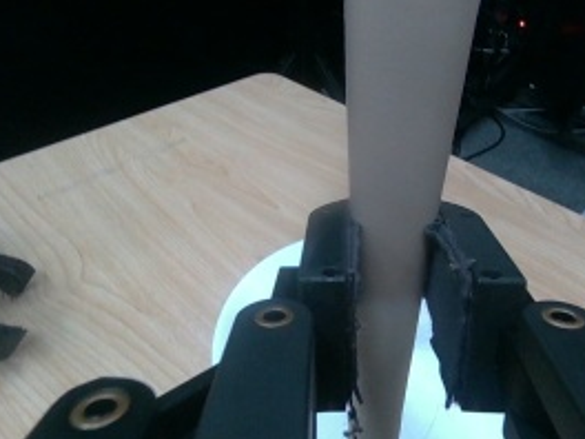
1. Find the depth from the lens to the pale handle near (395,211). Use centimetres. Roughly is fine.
~8 centimetres.
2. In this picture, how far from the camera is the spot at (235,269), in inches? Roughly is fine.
~15 inches.
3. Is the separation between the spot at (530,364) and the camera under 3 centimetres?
No.
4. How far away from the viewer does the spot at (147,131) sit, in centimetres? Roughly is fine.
~54 centimetres.
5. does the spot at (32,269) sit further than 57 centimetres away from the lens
No.
